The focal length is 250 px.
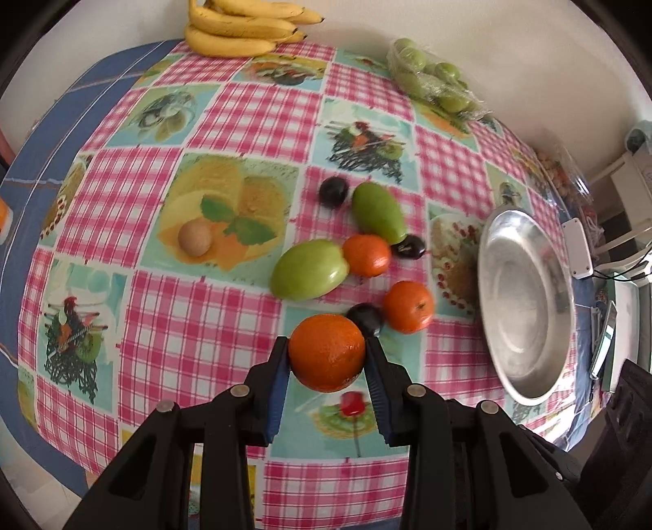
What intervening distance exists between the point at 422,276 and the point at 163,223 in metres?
0.23

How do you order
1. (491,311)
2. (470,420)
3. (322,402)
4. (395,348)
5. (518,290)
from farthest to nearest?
1. (518,290)
2. (491,311)
3. (395,348)
4. (322,402)
5. (470,420)

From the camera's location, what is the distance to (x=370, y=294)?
0.20 m

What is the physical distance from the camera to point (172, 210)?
175mm

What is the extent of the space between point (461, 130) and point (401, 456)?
1.399ft

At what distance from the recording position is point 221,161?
195 mm

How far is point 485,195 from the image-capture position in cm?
26.8

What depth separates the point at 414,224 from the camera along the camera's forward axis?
0.732 ft

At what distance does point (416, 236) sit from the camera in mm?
194

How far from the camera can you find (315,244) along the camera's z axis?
6.21 inches

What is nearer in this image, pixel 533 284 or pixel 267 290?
pixel 267 290

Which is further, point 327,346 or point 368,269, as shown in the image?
point 368,269

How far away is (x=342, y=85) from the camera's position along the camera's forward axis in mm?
259

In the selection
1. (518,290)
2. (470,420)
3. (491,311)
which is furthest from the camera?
(518,290)

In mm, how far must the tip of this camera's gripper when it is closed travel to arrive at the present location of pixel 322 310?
54

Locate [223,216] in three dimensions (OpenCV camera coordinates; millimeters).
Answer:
(-81, -51, 184)

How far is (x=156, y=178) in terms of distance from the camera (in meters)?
0.18

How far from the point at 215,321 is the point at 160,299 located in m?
0.05

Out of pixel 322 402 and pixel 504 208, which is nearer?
pixel 322 402

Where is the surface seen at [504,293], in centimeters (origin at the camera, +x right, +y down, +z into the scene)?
(20.5, 1.5, 23.3)

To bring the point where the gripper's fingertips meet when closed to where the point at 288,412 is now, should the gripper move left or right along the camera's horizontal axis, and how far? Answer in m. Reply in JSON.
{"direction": "left", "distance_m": 0.025}

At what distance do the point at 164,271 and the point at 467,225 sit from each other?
0.30m

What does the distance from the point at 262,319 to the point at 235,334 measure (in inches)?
0.87

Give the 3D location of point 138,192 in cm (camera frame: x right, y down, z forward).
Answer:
(-17.0, -8.0, 17.1)

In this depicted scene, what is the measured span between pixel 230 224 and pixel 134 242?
86mm

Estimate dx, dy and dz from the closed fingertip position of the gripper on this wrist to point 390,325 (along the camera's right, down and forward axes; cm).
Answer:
(4.8, -0.2, 4.5)

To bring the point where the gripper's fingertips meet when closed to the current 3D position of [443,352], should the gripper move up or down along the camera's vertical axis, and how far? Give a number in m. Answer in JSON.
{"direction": "down", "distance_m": 0.028}
